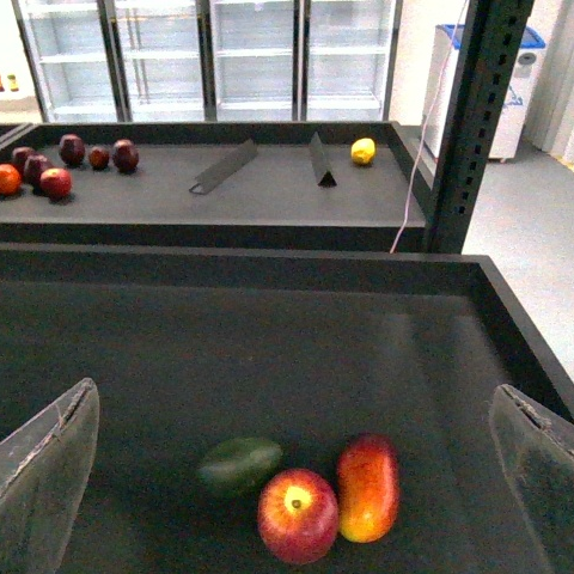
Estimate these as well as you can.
20 in forward along the gripper axis — would that still leave it short of the round glossy apple?
no
How far is the round glossy apple laterally from where the fingertips are?
1.2 in right
